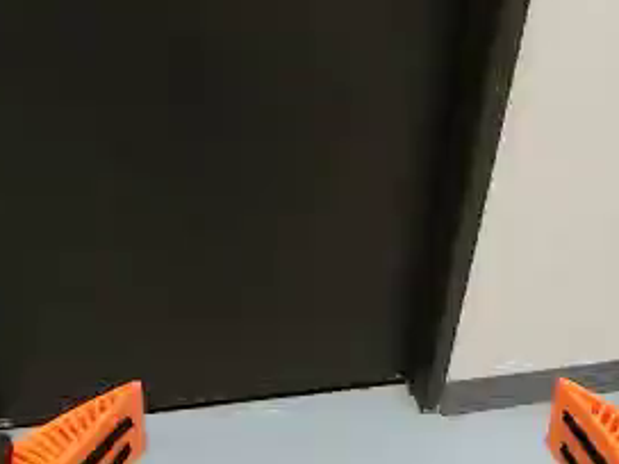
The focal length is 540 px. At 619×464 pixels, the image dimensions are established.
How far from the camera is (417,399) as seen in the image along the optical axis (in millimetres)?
1105

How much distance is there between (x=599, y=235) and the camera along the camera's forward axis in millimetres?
886

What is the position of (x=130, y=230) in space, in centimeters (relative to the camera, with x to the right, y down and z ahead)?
(-28.1, 0.1, 87.1)

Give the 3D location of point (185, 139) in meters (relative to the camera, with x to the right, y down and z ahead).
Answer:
(-0.177, -0.129, 0.796)

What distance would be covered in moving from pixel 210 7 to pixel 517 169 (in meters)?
0.48

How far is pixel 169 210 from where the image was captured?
859 mm

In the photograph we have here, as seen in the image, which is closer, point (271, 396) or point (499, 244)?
point (499, 244)

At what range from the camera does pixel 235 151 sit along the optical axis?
2.671 ft

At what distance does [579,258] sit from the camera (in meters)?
0.91

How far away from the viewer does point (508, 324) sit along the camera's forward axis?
0.99m

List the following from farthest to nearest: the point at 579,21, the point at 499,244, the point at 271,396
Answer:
the point at 271,396 → the point at 499,244 → the point at 579,21

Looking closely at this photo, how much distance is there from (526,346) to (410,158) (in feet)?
1.53

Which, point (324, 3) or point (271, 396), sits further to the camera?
point (271, 396)

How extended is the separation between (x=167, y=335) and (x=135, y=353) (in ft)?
0.26

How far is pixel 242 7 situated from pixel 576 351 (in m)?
0.88

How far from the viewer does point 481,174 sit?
0.79 metres

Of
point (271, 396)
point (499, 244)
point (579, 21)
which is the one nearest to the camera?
point (579, 21)

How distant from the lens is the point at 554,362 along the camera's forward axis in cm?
107.0

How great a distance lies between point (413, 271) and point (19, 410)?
2.696ft

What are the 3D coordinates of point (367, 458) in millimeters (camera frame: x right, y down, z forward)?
(109, 432, 1000)

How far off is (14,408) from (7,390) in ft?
0.18

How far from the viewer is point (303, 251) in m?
0.93

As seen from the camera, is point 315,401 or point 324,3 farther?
point 315,401
